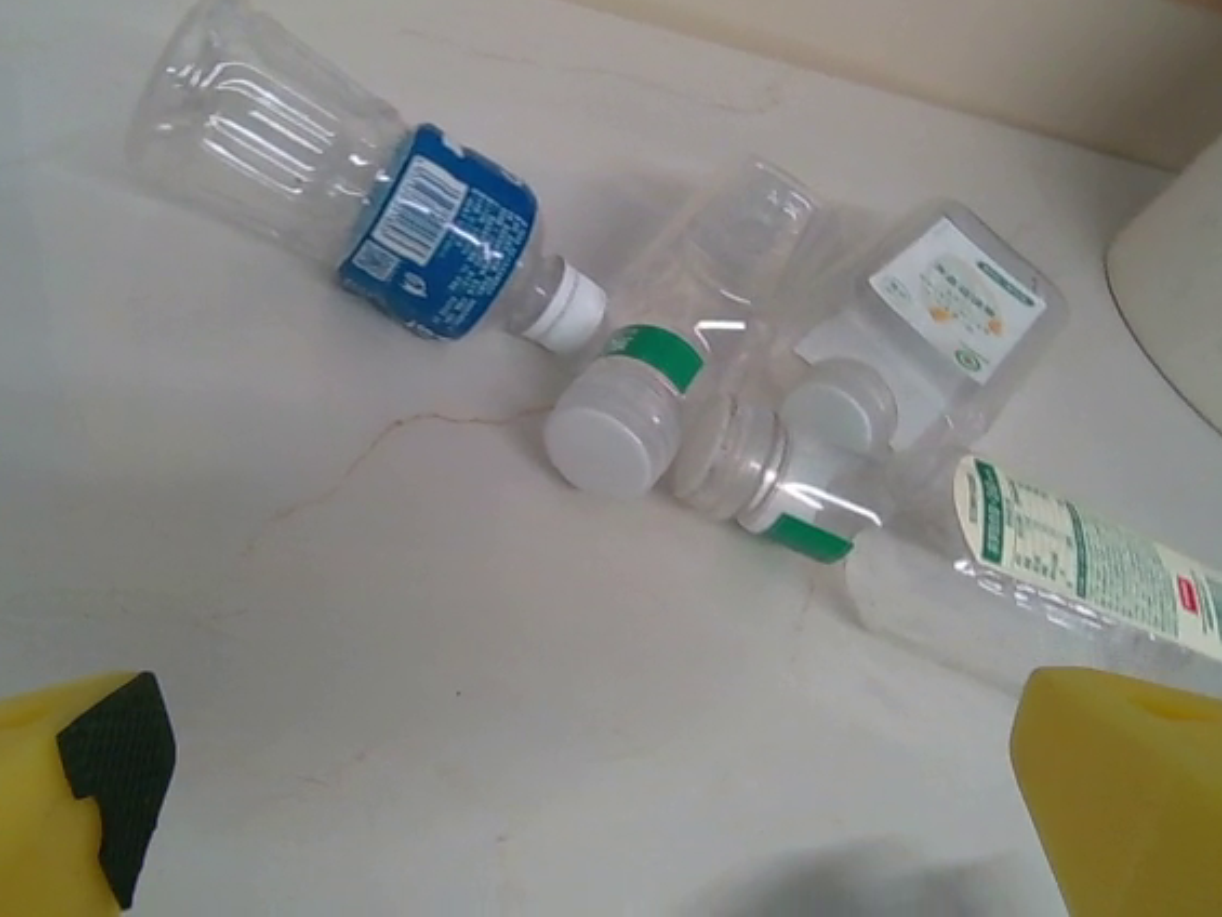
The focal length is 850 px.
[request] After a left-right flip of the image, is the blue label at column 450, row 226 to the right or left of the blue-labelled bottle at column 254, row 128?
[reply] Left.
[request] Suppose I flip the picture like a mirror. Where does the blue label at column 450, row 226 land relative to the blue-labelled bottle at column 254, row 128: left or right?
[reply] Left.
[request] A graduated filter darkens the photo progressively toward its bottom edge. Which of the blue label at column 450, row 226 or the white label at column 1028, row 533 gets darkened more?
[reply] The white label.
